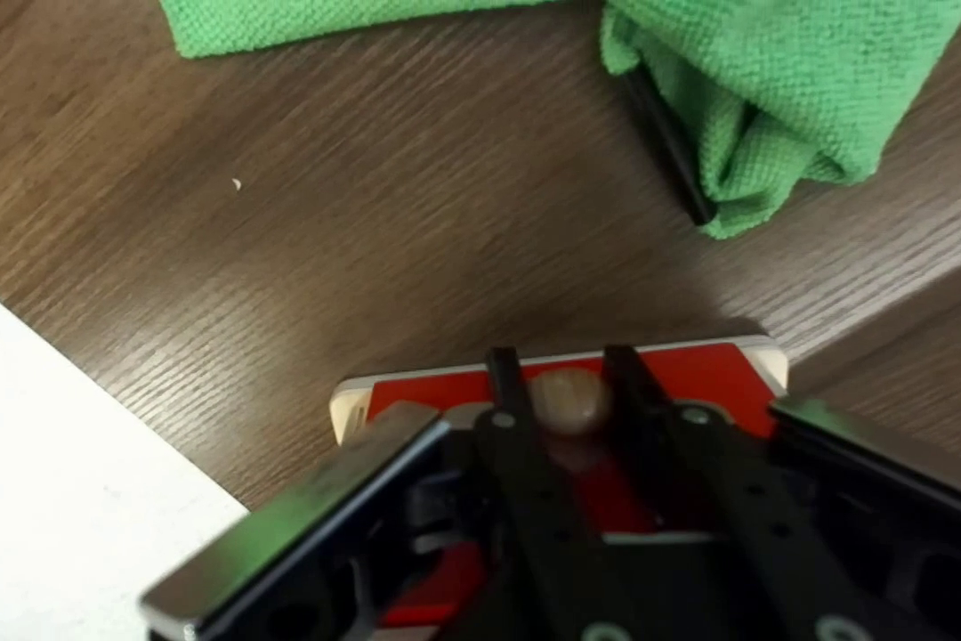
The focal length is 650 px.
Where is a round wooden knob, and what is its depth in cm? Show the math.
Position in the image: (571, 397)
Endpoints: (564, 368), (581, 435)
Span in pixels = sqrt((581 - 564)**2 + (435 - 368)**2) = 69 px
True span ~ 1.8 cm
Distance = focal length * true span / span in pixels = 650 * 1.8 / 69 = 17.0 cm
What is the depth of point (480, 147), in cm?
18.4
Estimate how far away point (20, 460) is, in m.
1.18
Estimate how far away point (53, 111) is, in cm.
18.4
